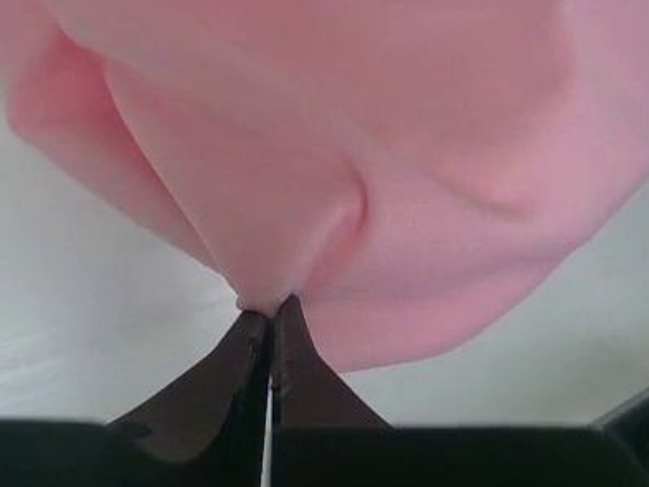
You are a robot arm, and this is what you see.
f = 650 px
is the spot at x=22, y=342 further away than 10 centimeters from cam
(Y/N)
Y

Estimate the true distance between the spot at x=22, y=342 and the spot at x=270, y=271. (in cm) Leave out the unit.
18.1

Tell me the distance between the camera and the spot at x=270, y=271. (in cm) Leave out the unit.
14.1

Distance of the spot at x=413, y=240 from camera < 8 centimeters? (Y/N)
N

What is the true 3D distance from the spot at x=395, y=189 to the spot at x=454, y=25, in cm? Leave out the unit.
7.8

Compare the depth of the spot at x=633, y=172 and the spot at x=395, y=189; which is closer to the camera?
spot at x=395, y=189

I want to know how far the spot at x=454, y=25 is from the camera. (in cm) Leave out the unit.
19.6

